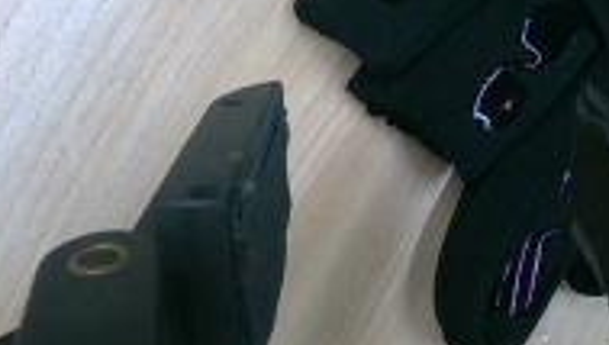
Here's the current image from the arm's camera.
[request] what is distance of the spot at column 24, row 217 to the camera
(a) 103 mm (b) 154 mm
[reply] (b) 154 mm
[request] Give me the depth of the spot at column 72, row 259.
(a) 23 mm (b) 42 mm (c) 78 mm
[reply] (c) 78 mm
[request] Is the spot at column 11, row 175 nearer than 100 mm to the camera or not?
(a) Yes (b) No
[reply] (b) No
[request] How far is the spot at column 82, row 30 from the spot at column 72, row 259?
(a) 91 mm (b) 25 mm (c) 48 mm
[reply] (a) 91 mm
[request] Say the depth of the spot at column 117, row 66.
(a) 18 mm (b) 156 mm (c) 77 mm (d) 38 mm
[reply] (b) 156 mm
[request] How far is the spot at column 82, row 30 from me, looking through this camera?
(a) 107 mm (b) 156 mm
[reply] (b) 156 mm
[request] how far away is the spot at column 53, row 211 from the camera in this shot
(a) 105 mm (b) 225 mm (c) 154 mm
[reply] (c) 154 mm
[request] Quick one: depth of the spot at column 433, row 127?
(a) 146 mm (b) 84 mm (c) 48 mm (d) 28 mm
[reply] (a) 146 mm
